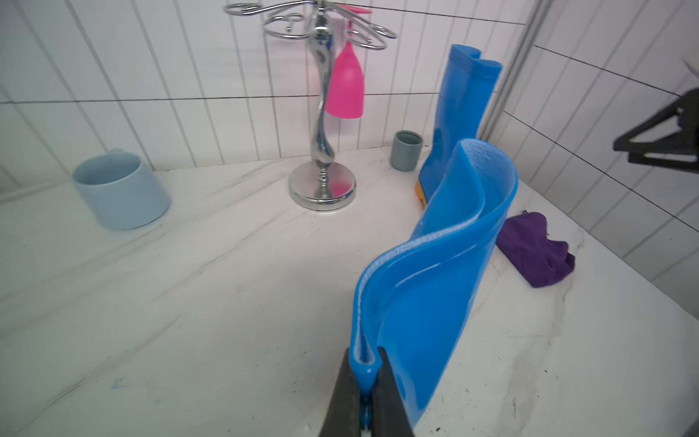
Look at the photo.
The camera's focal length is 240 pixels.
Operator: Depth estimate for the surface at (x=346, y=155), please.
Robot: 0.631 m.
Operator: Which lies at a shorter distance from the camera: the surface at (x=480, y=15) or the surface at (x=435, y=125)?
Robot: Pretty sure it's the surface at (x=435, y=125).
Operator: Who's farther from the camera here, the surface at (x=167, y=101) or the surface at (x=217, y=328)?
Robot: Looks like the surface at (x=167, y=101).
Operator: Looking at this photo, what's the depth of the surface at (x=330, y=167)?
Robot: Somewhere near 0.547 m.
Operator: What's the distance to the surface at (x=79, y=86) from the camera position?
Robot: Somewhere near 0.409 m.
